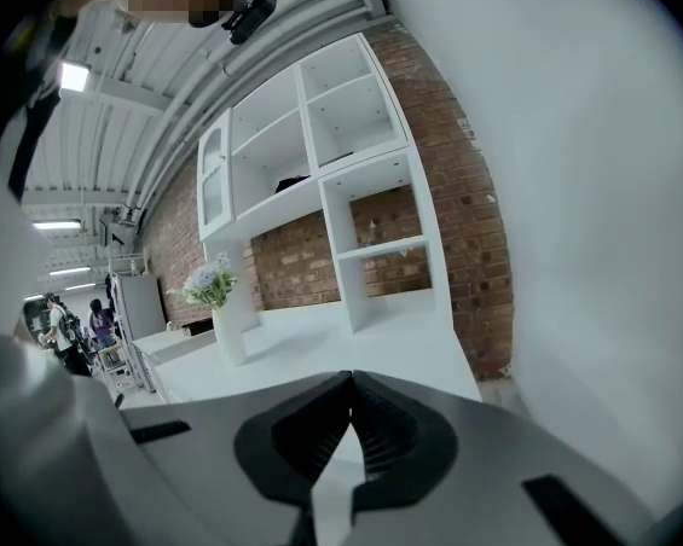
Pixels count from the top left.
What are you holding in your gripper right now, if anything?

Nothing that I can see

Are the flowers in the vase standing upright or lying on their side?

The flowers are standing upright in the vase.

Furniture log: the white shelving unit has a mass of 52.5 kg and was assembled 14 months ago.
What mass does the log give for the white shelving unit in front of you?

52.5 kg

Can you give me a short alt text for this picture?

A wrist-camera view of a white desk with shelves and a vase of flowers against a brick wall.

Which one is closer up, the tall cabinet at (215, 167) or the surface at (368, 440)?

the surface at (368, 440)

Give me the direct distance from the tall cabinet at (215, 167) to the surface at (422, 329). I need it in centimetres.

106.0 centimetres

